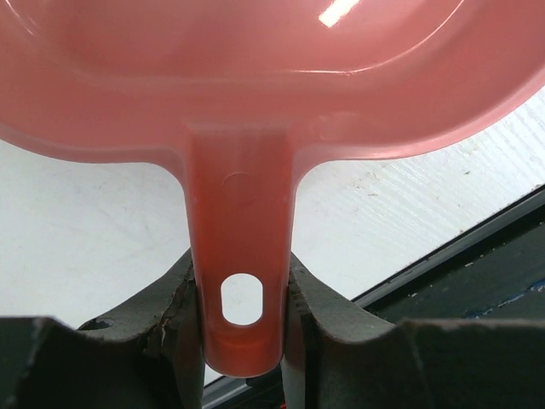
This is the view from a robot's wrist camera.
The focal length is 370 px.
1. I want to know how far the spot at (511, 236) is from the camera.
approx. 9.7 inches
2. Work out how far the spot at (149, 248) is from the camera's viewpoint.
approx. 8.9 inches
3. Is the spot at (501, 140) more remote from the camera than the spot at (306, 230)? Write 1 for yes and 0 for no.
0
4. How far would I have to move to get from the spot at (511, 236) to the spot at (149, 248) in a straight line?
approx. 9.1 inches
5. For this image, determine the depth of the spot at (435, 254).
approx. 9.8 inches
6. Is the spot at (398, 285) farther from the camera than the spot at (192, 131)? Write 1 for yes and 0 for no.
1
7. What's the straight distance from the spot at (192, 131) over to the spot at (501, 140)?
approx. 6.6 inches
